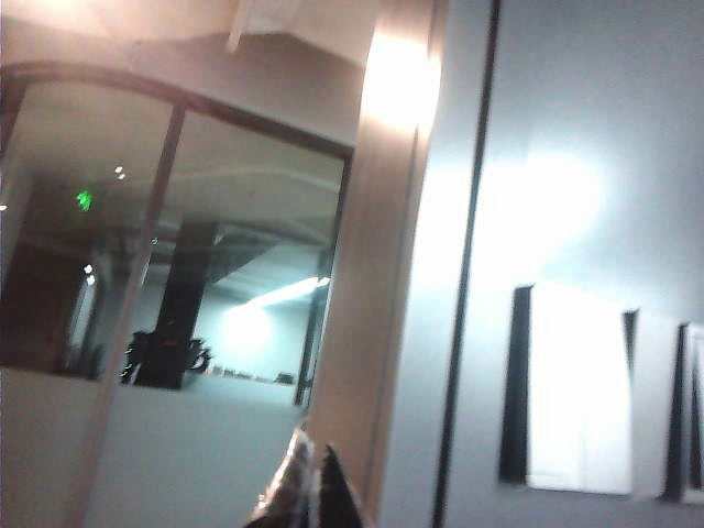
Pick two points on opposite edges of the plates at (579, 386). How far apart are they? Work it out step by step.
Physical span ≈ 8.8 cm
Opposite edges: (579, 290), (579, 491)
Span in pixels = 491 - 290 = 201 px
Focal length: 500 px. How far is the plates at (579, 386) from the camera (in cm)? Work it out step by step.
Depth = focal length * physical span / span in pixels = 500 * 8.8 / 201 = 21.9 cm
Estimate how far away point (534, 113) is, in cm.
24.6
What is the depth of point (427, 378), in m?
0.195
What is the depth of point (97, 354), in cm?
227.9
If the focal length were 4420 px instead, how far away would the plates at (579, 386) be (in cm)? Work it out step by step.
Depth = focal length * physical span / span in pixels = 4420 * 8.8 / 201 = 193.5 cm
